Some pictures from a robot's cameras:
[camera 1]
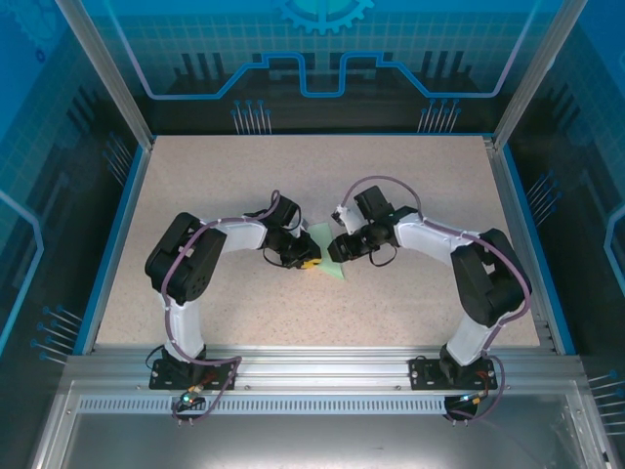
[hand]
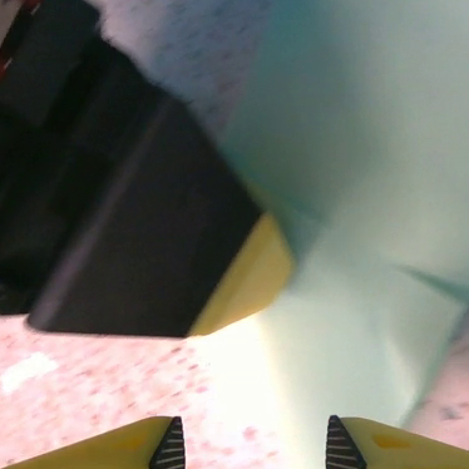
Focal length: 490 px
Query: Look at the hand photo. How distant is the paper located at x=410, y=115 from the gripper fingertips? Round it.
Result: 10 cm
